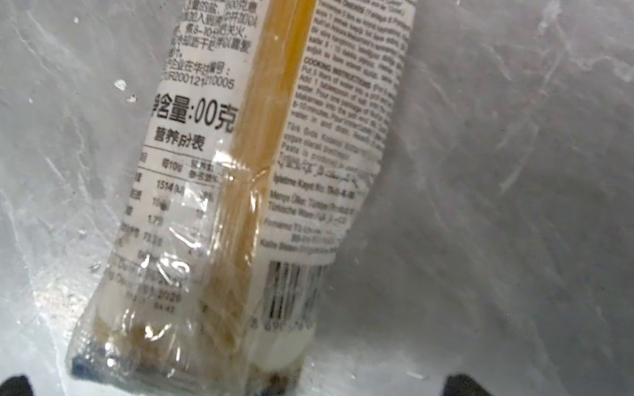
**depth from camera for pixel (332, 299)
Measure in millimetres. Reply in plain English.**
The distance from the camera to pixel (332, 299) is 161mm.

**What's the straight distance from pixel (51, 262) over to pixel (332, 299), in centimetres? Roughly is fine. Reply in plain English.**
The distance from pixel (51, 262) to pixel (332, 299) is 11cm.

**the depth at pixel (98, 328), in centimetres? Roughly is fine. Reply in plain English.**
Measured from the camera, pixel (98, 328) is 12cm away.

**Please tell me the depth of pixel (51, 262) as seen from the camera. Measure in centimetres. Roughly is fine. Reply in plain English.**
In camera coordinates, pixel (51, 262) has a depth of 14cm.

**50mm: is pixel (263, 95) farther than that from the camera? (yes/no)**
Yes.

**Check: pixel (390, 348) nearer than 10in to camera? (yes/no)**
Yes.

